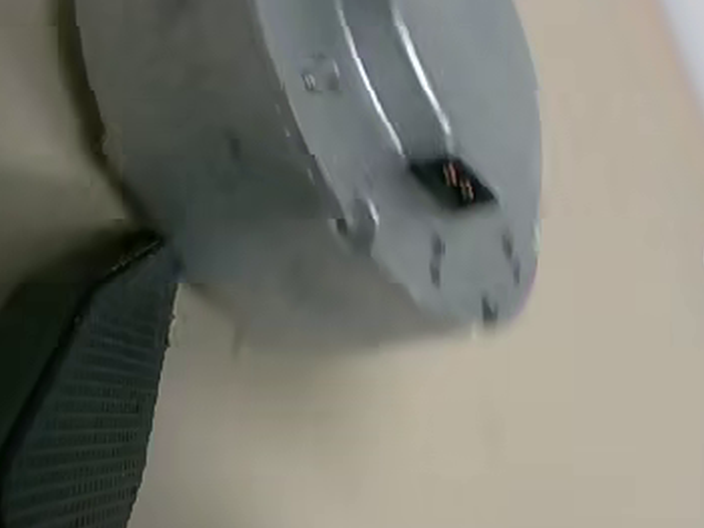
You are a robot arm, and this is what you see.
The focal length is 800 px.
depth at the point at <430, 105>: 10 centimeters
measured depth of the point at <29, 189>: 9 centimeters
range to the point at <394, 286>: 10 centimeters
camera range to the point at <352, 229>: 9 centimeters
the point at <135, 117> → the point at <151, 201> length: 1 centimeter
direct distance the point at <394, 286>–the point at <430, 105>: 2 centimeters
